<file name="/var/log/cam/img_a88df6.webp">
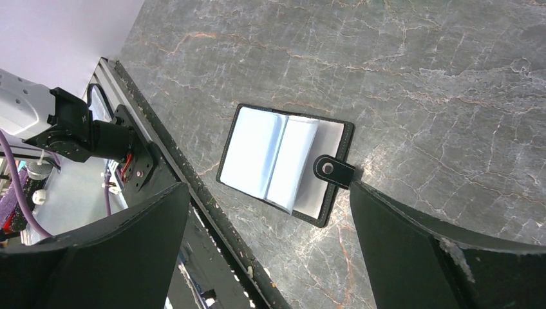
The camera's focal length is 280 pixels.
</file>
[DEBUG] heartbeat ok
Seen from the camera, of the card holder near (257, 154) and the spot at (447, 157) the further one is the card holder near (257, 154).
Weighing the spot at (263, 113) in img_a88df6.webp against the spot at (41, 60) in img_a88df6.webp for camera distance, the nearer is the spot at (263, 113) in img_a88df6.webp.
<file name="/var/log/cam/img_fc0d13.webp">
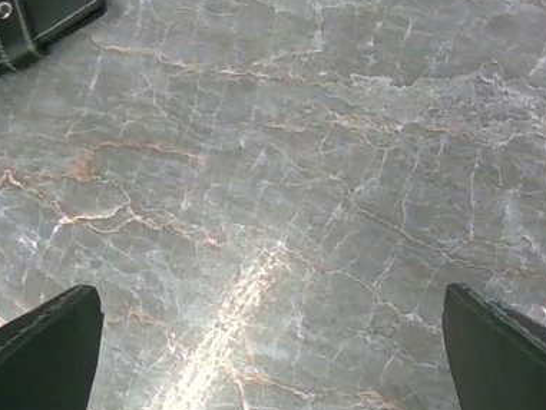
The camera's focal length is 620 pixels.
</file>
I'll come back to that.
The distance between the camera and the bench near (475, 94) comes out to 29 centimetres.
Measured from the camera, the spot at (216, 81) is 32 centimetres away.
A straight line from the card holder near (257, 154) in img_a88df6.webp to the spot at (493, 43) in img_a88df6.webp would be 23 centimetres long.
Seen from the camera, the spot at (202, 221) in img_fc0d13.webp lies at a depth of 31 centimetres.
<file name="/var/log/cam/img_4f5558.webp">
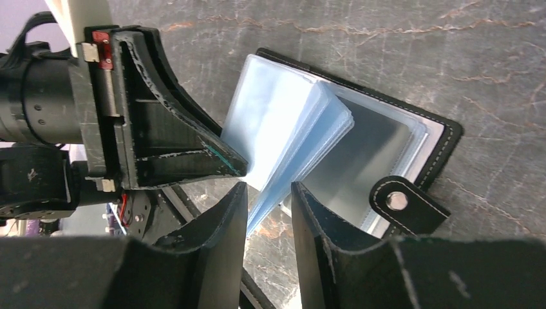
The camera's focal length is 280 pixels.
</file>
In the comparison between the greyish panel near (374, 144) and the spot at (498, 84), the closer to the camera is the spot at (498, 84).
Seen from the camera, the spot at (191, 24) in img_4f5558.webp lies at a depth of 30 centimetres.
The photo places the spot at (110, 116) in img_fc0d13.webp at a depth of 33 centimetres.
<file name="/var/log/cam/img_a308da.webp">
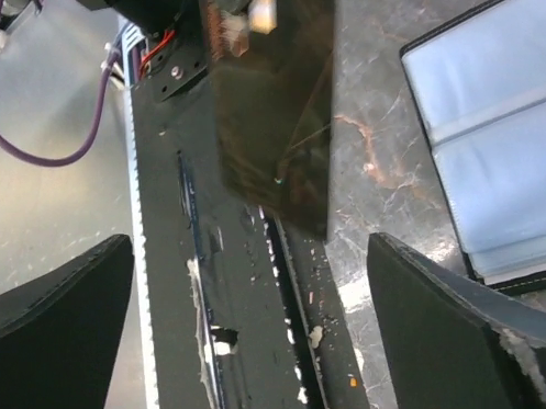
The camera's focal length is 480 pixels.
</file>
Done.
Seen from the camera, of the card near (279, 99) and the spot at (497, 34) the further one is the spot at (497, 34).
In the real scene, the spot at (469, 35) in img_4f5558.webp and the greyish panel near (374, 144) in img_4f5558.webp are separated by 7 centimetres, point to point.
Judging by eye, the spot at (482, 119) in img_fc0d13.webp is 28 centimetres from the camera.
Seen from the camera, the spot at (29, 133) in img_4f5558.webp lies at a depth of 17 centimetres.
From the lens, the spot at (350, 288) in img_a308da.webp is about 27 centimetres away.
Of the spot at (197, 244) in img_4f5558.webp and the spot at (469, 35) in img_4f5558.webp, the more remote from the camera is the spot at (469, 35) in img_4f5558.webp.
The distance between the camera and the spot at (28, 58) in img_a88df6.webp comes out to 59 centimetres.
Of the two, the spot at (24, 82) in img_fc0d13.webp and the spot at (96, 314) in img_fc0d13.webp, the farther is the spot at (24, 82) in img_fc0d13.webp.
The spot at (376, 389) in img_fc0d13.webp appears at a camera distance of 27 centimetres.
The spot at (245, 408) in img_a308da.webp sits 29 centimetres from the camera.
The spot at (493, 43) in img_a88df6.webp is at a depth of 21 centimetres.
